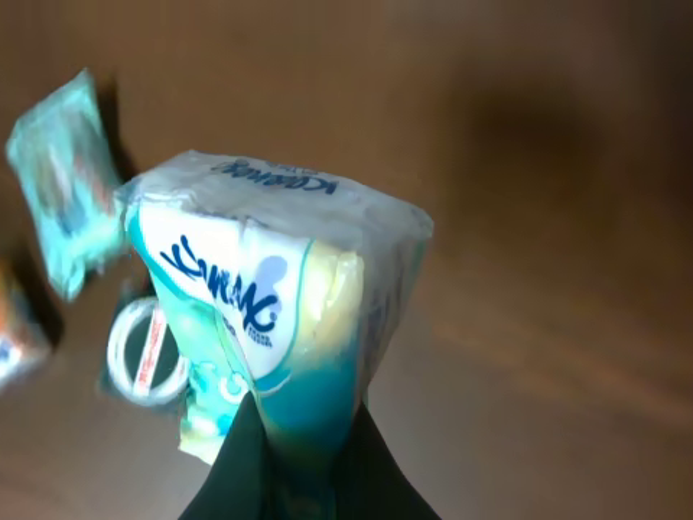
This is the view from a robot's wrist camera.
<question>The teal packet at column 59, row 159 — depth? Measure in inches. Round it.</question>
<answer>11in.</answer>
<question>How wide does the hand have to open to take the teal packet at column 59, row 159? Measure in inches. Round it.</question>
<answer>2in.</answer>
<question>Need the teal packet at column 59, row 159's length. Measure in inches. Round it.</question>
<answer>5in.</answer>
